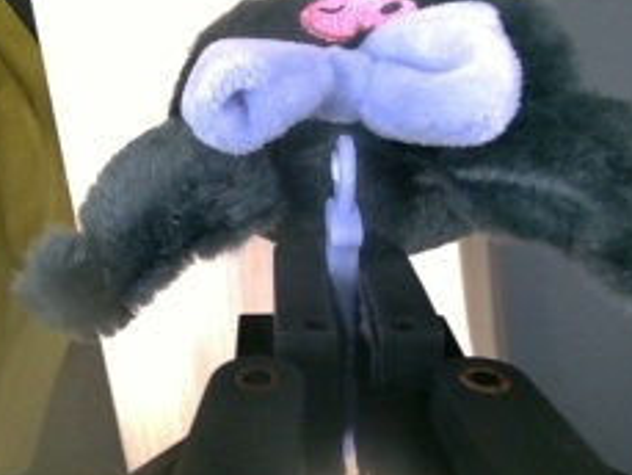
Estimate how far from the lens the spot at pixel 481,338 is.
About 8.0 inches from the camera.
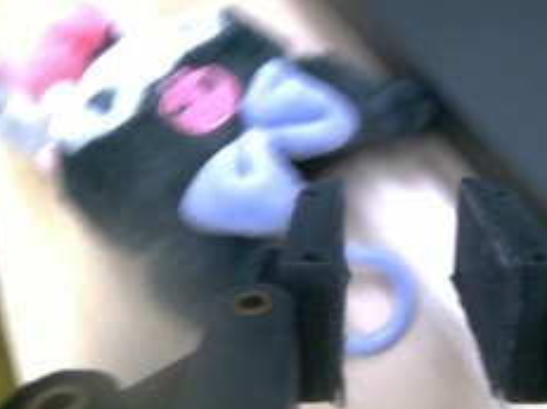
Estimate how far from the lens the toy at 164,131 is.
About 5.2 inches from the camera.
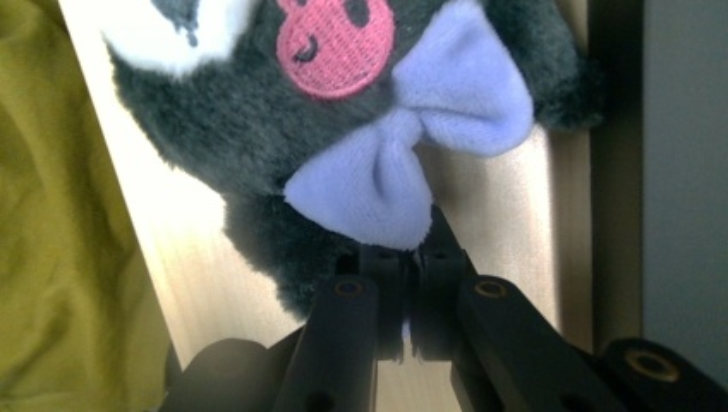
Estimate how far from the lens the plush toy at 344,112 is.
About 3.2 inches from the camera.
